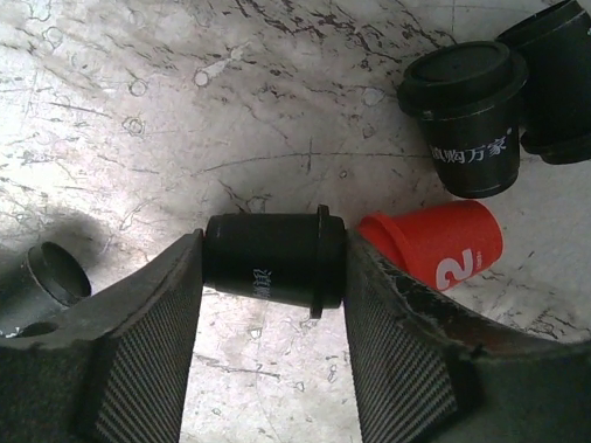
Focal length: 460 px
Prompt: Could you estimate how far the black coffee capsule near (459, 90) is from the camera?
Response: The camera sees the black coffee capsule near (459, 90) at a depth of 12.4cm.

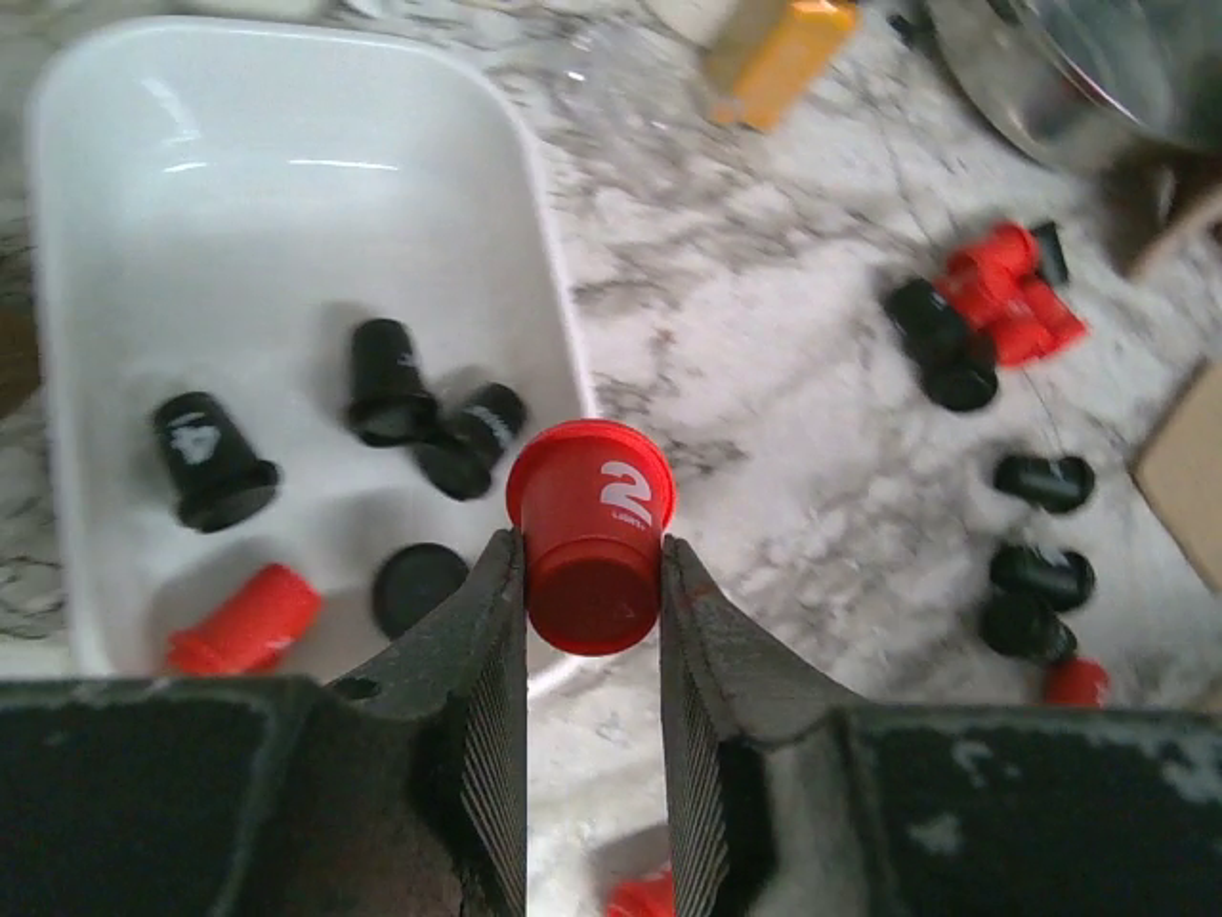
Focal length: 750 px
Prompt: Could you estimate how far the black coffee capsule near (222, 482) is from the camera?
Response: The camera sees the black coffee capsule near (222, 482) at a depth of 24.4cm.

